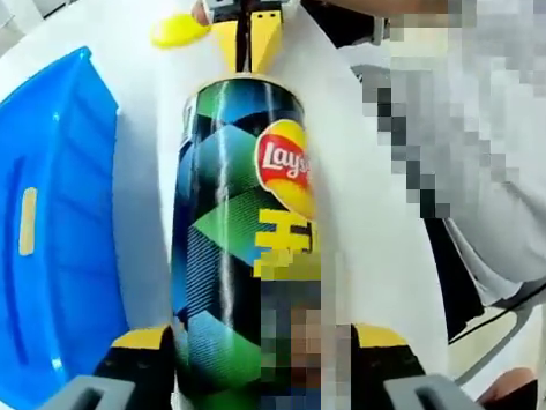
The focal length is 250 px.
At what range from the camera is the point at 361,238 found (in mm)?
151

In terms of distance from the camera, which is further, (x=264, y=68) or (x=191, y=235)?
(x=264, y=68)

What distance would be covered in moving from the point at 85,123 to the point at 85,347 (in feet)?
0.425

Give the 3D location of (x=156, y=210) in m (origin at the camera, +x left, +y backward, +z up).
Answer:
(0.077, -0.148, -0.003)

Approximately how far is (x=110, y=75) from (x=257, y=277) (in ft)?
0.841

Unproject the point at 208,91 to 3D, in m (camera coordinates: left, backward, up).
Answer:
(0.029, -0.102, 0.053)

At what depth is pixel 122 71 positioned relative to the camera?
0.190 metres

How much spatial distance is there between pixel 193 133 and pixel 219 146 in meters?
0.017

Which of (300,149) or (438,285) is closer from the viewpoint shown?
(300,149)

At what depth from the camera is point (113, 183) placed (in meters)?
0.152

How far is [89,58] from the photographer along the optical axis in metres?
0.110

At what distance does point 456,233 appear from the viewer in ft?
0.666

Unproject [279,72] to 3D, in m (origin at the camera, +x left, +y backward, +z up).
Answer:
(-0.007, -0.192, 0.117)

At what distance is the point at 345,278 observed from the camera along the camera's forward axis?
142 mm

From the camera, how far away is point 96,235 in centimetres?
11.5

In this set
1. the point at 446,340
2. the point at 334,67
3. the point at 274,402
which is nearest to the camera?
the point at 274,402

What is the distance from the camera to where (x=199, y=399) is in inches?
2.65

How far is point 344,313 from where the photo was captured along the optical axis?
0.134 metres

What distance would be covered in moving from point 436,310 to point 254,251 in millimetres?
152

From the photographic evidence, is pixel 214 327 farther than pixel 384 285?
No

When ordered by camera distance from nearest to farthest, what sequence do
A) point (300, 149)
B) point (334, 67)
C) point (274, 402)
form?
point (274, 402) < point (300, 149) < point (334, 67)

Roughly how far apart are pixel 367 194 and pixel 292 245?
96 millimetres

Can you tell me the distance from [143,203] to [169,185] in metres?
0.022
